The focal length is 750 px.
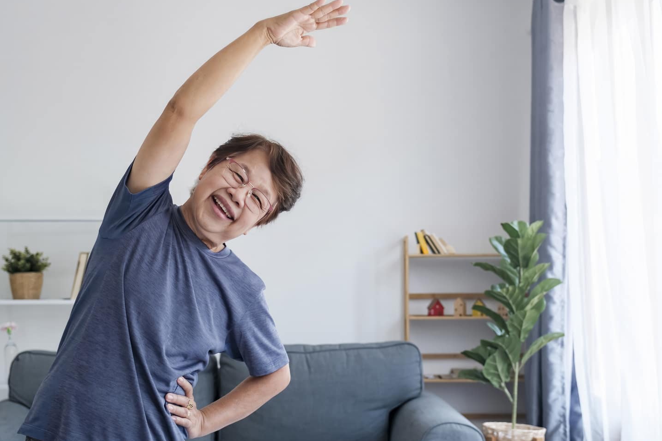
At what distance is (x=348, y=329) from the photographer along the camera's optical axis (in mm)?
3978

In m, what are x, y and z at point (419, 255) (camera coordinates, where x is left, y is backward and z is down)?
(-0.45, -3.77, 0.18)

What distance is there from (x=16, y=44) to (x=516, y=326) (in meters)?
3.00

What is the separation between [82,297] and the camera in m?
1.29

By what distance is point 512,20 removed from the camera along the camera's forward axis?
159 inches

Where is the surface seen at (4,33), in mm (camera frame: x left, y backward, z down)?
(1743, -4126, -1006)

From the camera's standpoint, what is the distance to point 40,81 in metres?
4.10

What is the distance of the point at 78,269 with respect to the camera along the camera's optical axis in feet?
12.4

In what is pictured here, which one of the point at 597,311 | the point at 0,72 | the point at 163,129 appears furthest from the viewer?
the point at 0,72

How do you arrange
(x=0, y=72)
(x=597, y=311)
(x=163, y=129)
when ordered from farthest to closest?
(x=0, y=72)
(x=597, y=311)
(x=163, y=129)

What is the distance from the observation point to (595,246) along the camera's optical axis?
9.80 ft

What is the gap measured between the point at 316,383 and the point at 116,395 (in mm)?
2056

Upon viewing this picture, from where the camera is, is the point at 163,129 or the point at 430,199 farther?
the point at 430,199

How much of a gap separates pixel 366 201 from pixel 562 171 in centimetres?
107

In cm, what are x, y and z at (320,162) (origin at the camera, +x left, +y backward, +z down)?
(5, -403, -31)

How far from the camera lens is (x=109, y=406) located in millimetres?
1212

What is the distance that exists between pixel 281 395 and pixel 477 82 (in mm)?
1990

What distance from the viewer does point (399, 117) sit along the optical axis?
13.2 ft

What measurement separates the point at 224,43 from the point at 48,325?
177 cm

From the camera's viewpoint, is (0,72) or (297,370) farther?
(0,72)

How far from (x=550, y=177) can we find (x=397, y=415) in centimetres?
130

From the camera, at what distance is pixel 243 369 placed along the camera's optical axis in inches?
128

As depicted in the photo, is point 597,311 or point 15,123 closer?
point 597,311
